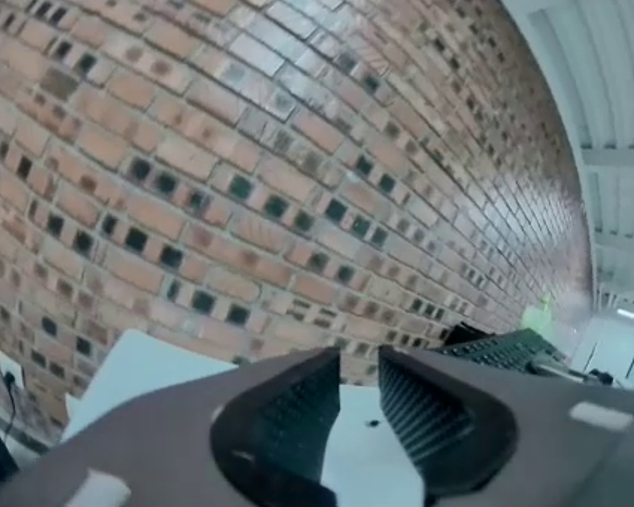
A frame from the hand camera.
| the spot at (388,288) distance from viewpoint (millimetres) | 587 |
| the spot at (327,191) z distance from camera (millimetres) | 473 |
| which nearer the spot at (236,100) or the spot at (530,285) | spot at (236,100) |
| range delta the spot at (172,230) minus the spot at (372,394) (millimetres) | -213 |
